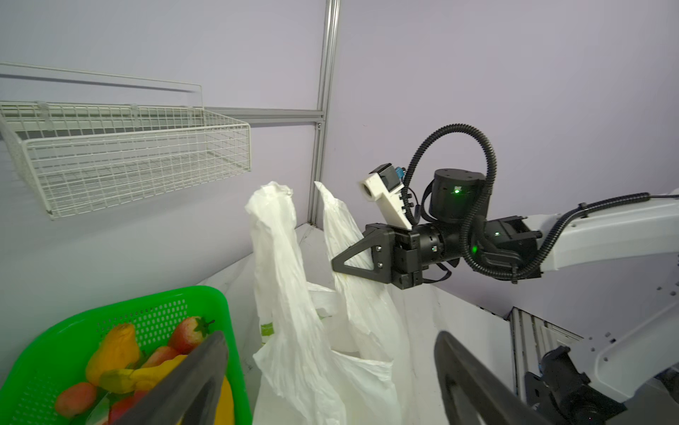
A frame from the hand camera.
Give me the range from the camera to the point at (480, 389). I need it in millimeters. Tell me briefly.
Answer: 67 mm.
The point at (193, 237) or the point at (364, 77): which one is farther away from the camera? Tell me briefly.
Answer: The point at (364, 77) is further away.
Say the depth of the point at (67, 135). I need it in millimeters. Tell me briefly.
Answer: I'd say 344 mm.
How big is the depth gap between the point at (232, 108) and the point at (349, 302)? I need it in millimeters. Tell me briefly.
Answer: The point at (232, 108) sits 256 mm further back.
